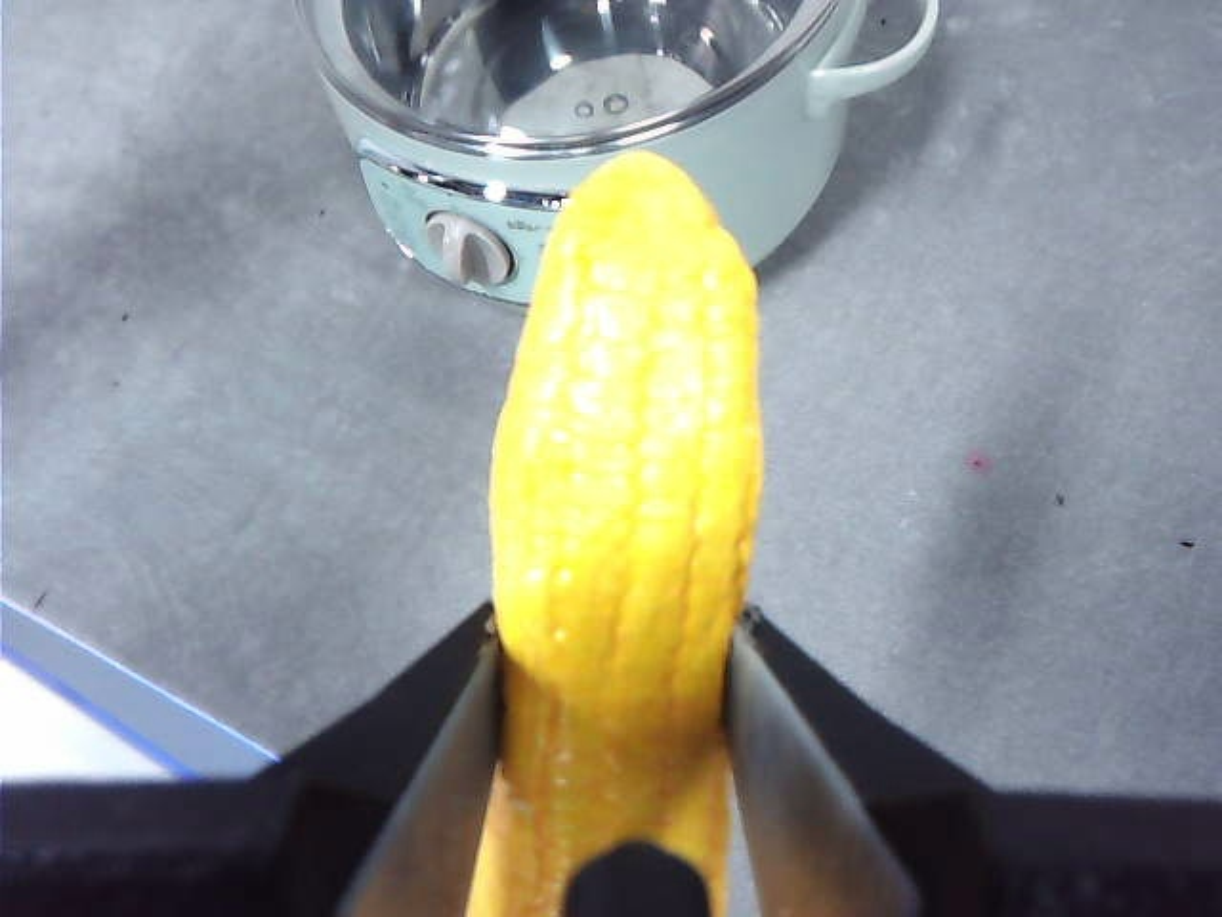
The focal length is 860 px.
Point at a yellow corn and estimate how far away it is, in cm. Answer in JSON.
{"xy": [625, 453], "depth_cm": 10.5}
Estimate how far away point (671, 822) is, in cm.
11.7
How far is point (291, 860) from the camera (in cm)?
5.9
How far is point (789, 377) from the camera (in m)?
0.42
